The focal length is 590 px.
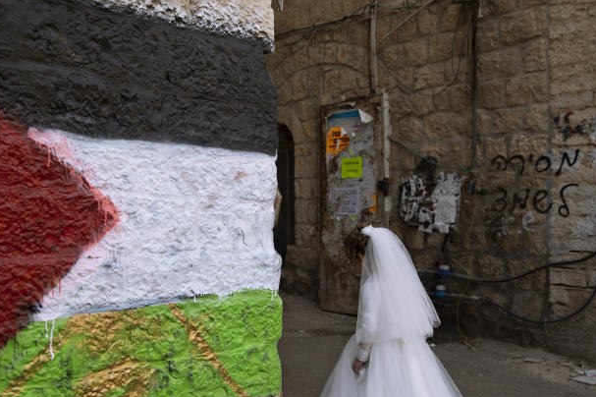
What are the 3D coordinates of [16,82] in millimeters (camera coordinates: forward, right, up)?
(1687, -816, 336)

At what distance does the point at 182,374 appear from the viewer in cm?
201

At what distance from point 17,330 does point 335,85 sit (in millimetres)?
6278

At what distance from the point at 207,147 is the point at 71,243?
604 mm

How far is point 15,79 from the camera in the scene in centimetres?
168

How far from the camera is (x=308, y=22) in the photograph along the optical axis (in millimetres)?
7907

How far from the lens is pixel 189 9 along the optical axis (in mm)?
2092

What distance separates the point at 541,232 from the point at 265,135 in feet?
13.0

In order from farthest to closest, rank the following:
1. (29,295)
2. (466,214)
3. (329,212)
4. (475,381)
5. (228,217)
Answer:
(329,212)
(466,214)
(475,381)
(228,217)
(29,295)

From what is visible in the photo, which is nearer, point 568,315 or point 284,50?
point 568,315

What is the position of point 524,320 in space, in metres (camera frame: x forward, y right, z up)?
(5.59, 2.13, -1.15)

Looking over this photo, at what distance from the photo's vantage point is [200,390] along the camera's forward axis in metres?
2.06

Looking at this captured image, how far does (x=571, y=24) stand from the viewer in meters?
5.34

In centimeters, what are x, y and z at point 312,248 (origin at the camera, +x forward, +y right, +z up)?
(778, 19, -66)

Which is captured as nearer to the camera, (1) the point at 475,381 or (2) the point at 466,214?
(1) the point at 475,381

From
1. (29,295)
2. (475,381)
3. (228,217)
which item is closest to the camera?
(29,295)

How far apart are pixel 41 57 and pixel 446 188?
200 inches

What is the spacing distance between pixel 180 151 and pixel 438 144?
4.75 metres

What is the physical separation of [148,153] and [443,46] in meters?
5.07

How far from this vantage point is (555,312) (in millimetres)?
5389

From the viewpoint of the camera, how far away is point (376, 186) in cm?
688

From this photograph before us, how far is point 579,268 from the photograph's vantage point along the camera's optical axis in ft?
17.1
